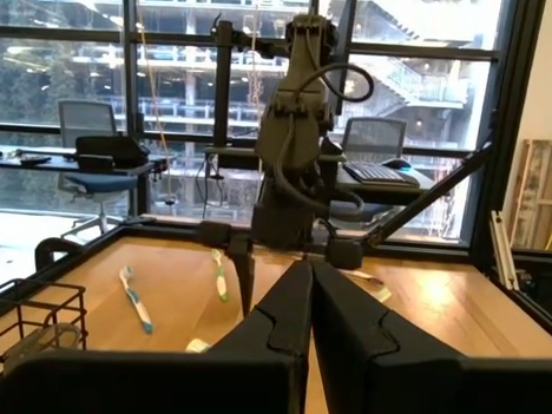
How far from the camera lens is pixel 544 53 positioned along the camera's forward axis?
9.447ft

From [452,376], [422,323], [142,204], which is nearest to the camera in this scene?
[452,376]

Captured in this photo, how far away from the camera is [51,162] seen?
6.889 feet

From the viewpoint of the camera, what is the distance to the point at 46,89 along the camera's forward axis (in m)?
3.442

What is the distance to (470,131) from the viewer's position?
3.413 metres

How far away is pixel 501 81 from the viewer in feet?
2.252

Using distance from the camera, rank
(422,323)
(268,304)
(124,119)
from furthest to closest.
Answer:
(124,119) → (422,323) → (268,304)

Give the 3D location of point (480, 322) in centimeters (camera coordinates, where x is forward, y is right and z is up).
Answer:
(53.6, 28.8, -16.3)

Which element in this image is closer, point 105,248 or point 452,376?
point 452,376

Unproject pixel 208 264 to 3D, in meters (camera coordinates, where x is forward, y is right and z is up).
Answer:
(0.680, -0.122, -0.103)

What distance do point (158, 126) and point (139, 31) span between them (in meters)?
0.831

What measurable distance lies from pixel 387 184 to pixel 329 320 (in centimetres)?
119.6

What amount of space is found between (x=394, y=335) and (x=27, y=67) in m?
4.242

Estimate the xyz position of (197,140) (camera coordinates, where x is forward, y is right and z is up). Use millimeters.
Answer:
(3556, -734, 614)

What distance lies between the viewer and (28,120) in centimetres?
350.0

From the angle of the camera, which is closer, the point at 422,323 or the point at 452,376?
the point at 452,376

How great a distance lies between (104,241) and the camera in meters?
0.725

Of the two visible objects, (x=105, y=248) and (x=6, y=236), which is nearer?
(x=105, y=248)

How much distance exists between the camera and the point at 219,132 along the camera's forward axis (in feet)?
4.254

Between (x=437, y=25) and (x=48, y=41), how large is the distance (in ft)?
11.067

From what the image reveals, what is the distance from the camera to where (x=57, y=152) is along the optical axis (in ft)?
7.646

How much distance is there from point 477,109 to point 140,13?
307.3 centimetres

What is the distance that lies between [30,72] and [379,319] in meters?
4.220
